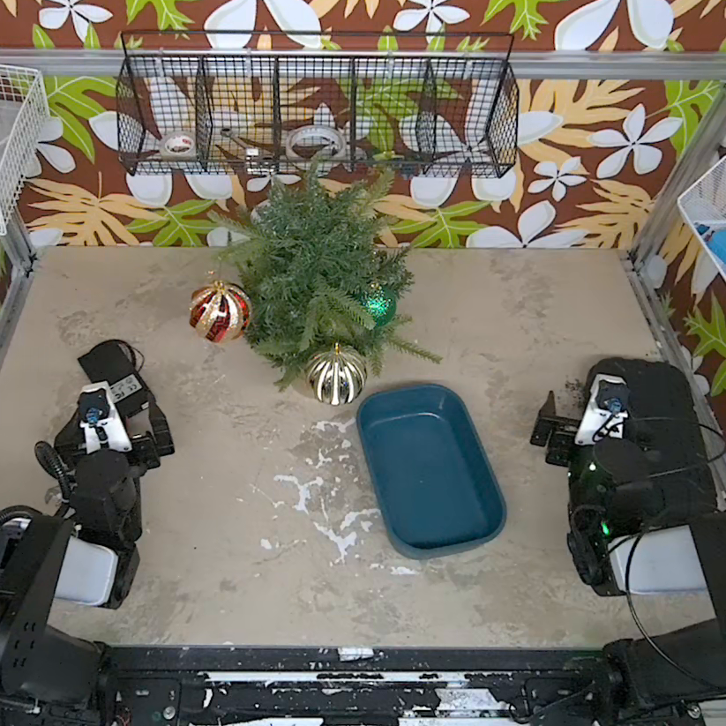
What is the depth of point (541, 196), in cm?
118.0
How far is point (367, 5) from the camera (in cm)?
90.2
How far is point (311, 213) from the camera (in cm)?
79.4
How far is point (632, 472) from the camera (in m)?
0.69
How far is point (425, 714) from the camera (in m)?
0.77
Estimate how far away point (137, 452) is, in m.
0.82
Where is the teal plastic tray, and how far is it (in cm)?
(433, 478), 94.7 cm
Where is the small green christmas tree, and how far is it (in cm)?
(323, 277), 83.1 cm
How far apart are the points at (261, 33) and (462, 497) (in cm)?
73.5
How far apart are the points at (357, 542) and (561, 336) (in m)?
0.52
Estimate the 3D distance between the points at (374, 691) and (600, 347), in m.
0.67
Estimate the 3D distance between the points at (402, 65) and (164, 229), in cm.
54.6
